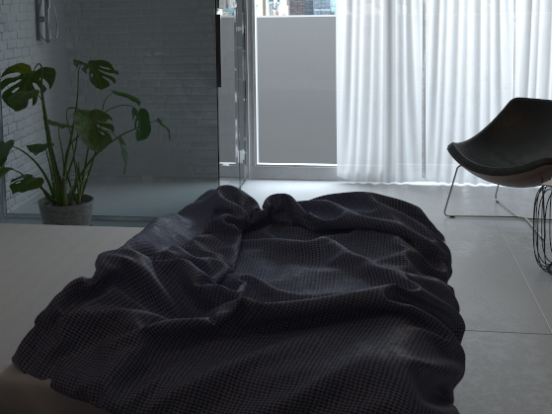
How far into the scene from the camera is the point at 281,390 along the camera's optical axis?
2233mm

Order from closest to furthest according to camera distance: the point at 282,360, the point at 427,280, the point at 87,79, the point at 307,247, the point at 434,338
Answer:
the point at 282,360, the point at 434,338, the point at 427,280, the point at 307,247, the point at 87,79

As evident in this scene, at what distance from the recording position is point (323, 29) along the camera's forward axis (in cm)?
627

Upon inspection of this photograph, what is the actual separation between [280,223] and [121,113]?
2259 mm

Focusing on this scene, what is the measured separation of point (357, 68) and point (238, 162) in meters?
1.08

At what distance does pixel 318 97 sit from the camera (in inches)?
252

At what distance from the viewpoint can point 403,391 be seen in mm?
2191

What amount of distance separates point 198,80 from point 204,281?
2.71 meters

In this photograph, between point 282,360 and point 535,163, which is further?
point 535,163

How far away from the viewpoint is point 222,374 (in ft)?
7.43

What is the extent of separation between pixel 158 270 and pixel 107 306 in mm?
279

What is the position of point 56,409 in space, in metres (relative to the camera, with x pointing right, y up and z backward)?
(-0.57, -0.52, -2.33)

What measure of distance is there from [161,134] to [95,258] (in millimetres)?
2097

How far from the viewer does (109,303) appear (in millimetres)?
2459

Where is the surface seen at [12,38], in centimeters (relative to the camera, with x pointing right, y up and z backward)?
(-164, 104, -526)

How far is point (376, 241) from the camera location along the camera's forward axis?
305cm

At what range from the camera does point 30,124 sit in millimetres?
5385

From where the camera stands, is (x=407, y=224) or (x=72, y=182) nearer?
(x=407, y=224)

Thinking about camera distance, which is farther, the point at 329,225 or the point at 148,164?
the point at 148,164

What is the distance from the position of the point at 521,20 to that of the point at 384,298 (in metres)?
4.10

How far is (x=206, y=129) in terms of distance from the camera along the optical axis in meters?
5.27

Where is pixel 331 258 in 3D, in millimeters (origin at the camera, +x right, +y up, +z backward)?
(180, -165, -2935)

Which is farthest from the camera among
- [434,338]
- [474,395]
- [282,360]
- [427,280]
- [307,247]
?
[474,395]
